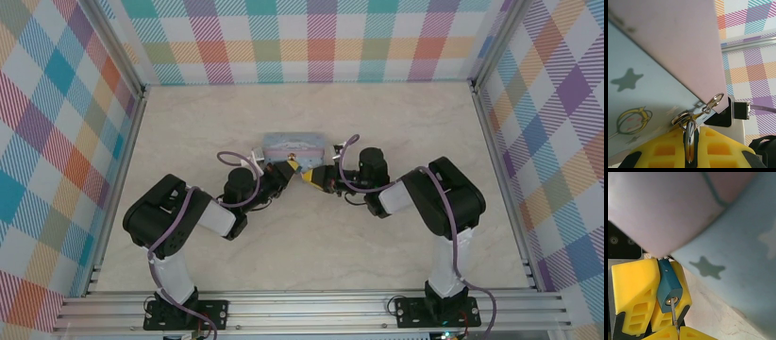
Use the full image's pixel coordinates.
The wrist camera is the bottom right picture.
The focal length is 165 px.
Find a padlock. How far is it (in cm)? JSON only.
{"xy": [668, 284], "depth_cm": 9.3}
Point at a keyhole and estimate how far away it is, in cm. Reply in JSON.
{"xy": [672, 301], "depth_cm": 9.8}
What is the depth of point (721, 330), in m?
0.22
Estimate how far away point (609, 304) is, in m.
0.12
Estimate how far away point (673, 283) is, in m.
0.09
